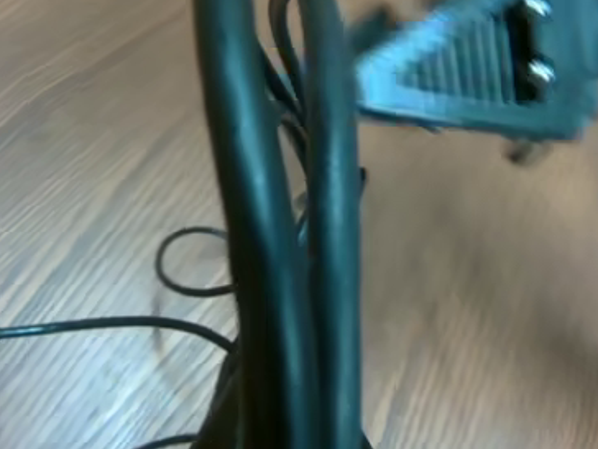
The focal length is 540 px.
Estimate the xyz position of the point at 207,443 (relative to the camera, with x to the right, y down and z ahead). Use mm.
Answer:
(-12, 28, 68)

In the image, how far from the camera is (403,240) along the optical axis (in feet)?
1.615

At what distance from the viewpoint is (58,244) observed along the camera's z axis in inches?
16.01

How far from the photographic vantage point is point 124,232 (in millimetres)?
425

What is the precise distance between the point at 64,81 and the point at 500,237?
43.3 cm

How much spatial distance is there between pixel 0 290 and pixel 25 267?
0.023 meters

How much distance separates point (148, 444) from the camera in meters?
0.364

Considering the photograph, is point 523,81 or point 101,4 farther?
point 101,4

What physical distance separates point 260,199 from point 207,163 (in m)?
0.422

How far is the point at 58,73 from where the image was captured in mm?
472

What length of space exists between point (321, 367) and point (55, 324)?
36.6 centimetres

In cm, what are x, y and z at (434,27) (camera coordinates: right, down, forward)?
(4.2, -6.2, 16.6)

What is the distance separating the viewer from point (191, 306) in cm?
41.3

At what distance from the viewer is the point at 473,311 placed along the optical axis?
480mm

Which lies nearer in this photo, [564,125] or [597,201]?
[564,125]

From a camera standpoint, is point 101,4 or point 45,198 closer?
point 45,198

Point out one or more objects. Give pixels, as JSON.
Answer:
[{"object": "cables", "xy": [257, 212]}]

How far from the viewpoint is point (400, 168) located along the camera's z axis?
52.9cm
